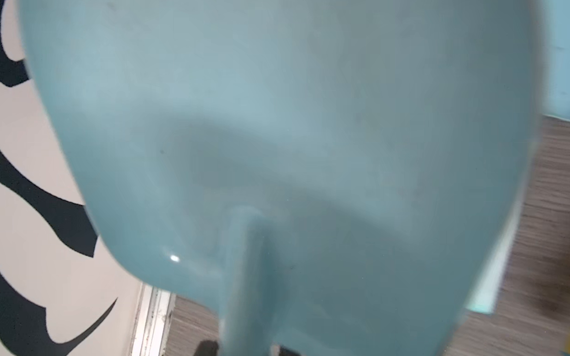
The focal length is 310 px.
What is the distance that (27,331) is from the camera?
212 millimetres

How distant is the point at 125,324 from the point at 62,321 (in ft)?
0.295

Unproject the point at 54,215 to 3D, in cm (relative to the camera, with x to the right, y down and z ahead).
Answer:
(-18.0, 2.7, 21.7)

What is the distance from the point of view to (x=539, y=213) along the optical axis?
0.213 meters

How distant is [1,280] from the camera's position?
187 mm

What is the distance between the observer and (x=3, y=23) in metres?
0.163

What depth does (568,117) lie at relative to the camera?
211mm

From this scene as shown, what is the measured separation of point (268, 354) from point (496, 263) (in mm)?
177

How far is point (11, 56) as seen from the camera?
0.558 feet

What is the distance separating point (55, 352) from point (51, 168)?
157mm

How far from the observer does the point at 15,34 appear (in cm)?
17.0

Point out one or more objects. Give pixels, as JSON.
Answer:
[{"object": "blue shovel", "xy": [269, 88]}]

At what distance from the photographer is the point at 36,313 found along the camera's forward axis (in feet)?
0.713

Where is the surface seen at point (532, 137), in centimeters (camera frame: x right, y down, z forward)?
(15.0, -2.3, 21.4)

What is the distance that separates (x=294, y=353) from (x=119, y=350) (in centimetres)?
32.8
